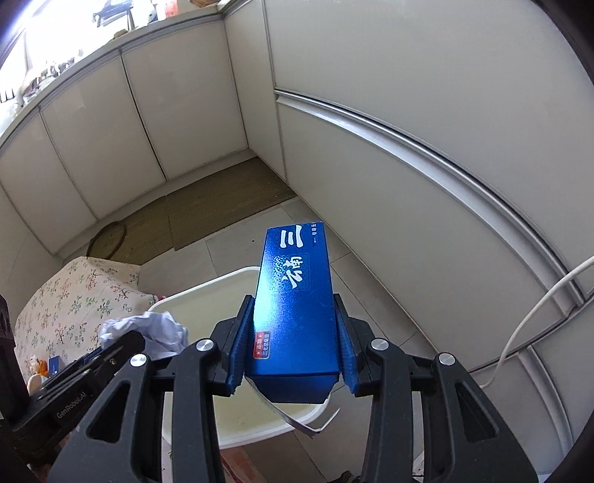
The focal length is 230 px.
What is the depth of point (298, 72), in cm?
37.8
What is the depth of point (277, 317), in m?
0.099
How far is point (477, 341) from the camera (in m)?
0.247
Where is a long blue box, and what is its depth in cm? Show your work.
Pixel: (295, 297)
Edge pixels: (253, 316), (334, 311)
Apparent span = sqrt((334 - 253)^2 + (316 - 311)^2) = 81 px
Real span: about 3.7 cm
Depth = focal length * real span / apparent span = 230 * 3.7 / 81 = 10.5 cm
